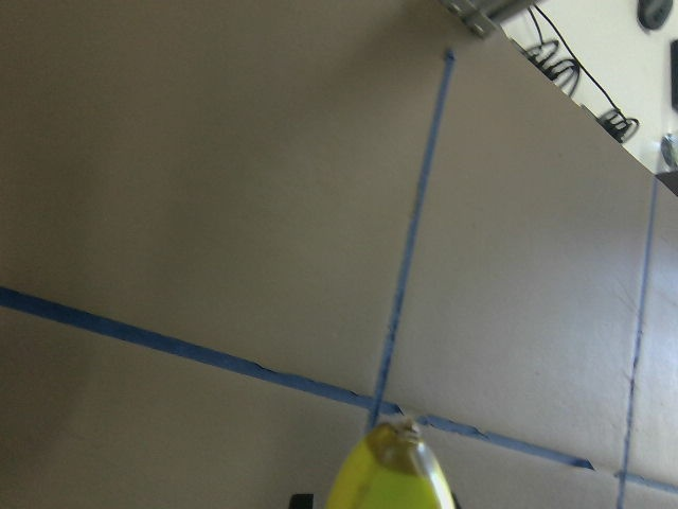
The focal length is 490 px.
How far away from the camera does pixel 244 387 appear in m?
0.344

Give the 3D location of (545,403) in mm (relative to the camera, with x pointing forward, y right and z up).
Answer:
(525, 219, -156)

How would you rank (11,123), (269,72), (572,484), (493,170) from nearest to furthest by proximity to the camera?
(11,123) → (269,72) → (493,170) → (572,484)

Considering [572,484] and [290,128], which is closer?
[290,128]

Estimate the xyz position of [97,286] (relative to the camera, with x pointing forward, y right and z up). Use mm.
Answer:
(298, -146, -18)

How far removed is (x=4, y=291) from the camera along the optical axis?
10.72 inches

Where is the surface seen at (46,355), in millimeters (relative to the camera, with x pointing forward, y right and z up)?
(281, -168, -56)

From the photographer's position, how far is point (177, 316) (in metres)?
0.323

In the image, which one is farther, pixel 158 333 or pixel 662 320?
pixel 662 320

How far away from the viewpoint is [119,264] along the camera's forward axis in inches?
12.03

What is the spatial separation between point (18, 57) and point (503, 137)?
1.408 feet

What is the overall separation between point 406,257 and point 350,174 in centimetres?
8.9

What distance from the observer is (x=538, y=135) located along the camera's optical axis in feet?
1.811

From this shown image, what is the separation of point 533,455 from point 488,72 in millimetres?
399

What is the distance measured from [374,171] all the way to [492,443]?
28.5cm

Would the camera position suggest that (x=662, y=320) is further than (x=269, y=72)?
Yes

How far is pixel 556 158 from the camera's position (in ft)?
1.864

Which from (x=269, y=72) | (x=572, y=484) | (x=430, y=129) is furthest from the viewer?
(x=572, y=484)

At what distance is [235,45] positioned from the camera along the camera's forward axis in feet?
1.176

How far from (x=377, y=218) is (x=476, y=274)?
12.8 cm

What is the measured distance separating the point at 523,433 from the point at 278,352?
0.294 metres

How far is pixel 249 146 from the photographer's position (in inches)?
14.14

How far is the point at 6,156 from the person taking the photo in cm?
27.7
